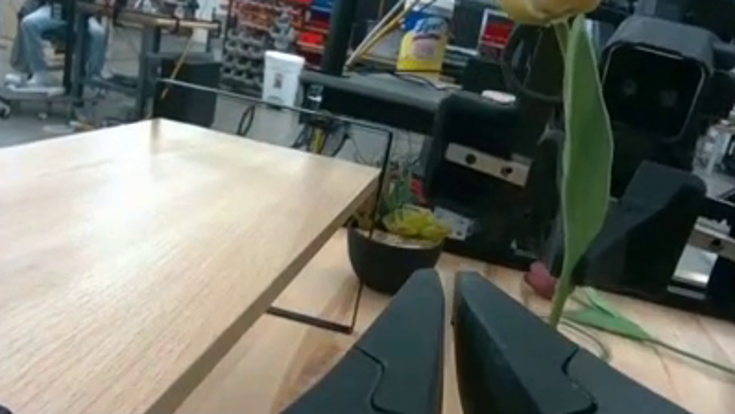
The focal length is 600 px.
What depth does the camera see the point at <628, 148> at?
About 10.6 inches.
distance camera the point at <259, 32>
About 156.5 inches.
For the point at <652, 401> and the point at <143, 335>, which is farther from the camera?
The point at <143, 335>.
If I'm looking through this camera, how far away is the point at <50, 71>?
About 149.8 inches.
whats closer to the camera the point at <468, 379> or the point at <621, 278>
The point at <468, 379>.
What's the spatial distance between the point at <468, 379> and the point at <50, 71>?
About 169.7 inches.
